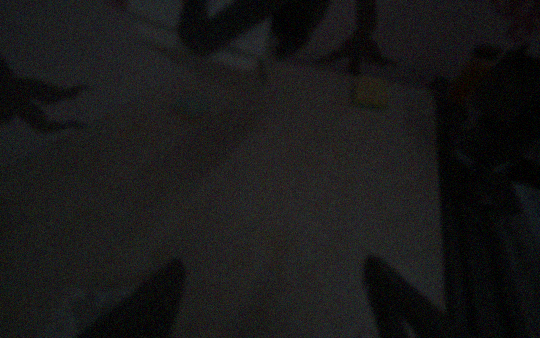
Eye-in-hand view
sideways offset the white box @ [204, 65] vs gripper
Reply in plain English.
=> 3.9 centimetres left, more or less.
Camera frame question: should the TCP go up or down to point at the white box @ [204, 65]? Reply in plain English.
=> Go up.
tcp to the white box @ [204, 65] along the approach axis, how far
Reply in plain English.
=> Approximately 5.9 centimetres.
